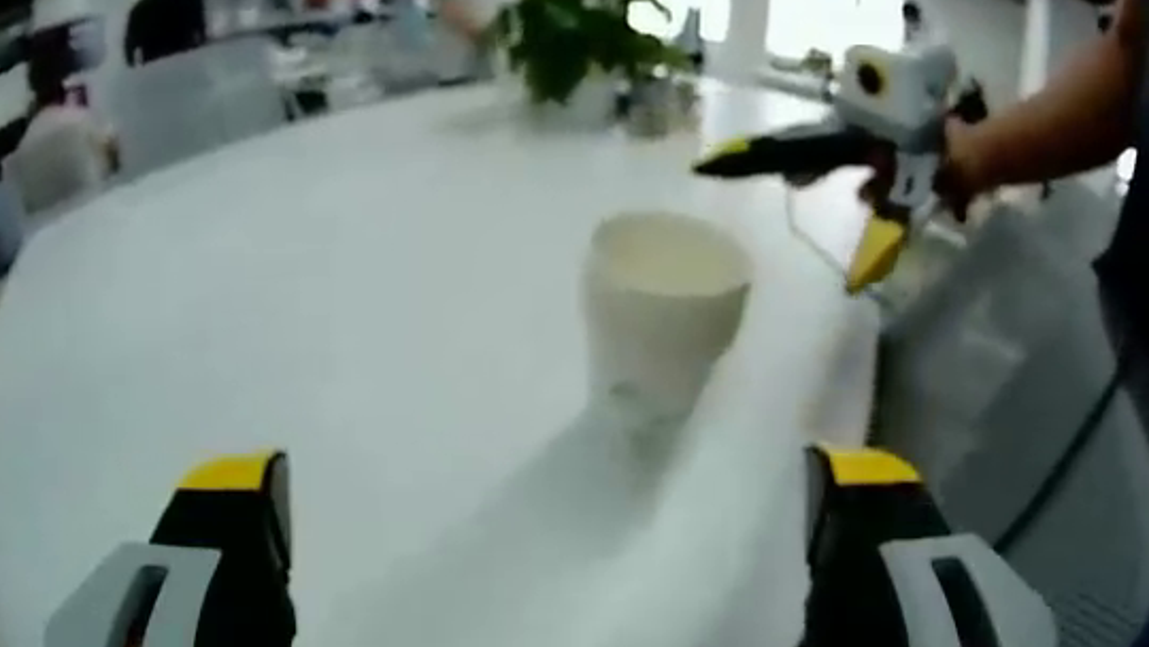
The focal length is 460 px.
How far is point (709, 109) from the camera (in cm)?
111.9
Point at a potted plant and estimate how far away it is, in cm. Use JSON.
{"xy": [571, 41], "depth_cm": 71.4}
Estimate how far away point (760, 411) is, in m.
0.24
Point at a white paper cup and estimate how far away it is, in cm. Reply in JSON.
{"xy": [652, 322], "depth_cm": 17.5}
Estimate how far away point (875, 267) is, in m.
0.20
